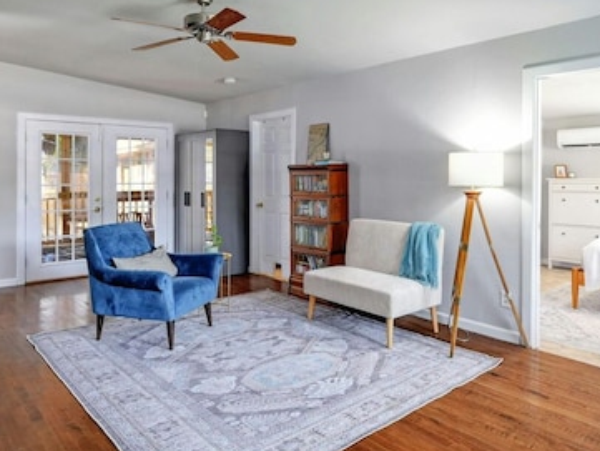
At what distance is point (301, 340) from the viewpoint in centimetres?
392

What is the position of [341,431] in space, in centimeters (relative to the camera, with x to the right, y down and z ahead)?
(22, 105, 261)

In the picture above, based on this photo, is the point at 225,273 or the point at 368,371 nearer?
the point at 368,371

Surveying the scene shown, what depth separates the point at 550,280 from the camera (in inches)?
242

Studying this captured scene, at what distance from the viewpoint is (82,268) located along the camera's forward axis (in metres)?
6.57

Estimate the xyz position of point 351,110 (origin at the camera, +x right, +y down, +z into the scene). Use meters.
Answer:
(0.55, -1.23, 5.06)

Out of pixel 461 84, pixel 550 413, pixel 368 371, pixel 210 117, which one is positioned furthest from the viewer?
pixel 210 117

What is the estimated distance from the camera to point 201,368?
11.2 feet

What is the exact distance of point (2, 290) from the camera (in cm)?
580

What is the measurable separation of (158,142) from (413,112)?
402 cm

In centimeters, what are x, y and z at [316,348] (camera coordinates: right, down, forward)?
(13, 90, 374)

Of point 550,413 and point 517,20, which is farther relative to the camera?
point 517,20

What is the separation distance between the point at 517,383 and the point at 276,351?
1644mm

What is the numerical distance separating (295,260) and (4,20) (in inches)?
139

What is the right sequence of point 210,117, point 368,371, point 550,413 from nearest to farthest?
point 550,413 → point 368,371 → point 210,117

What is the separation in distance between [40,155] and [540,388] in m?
5.88

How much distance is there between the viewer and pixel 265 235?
6.50 metres

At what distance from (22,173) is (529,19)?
18.8 feet

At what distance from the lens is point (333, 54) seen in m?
4.47

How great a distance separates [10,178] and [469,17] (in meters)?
5.40

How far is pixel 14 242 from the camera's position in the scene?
599cm

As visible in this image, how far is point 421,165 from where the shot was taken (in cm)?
442

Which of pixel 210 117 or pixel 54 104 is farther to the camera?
pixel 210 117
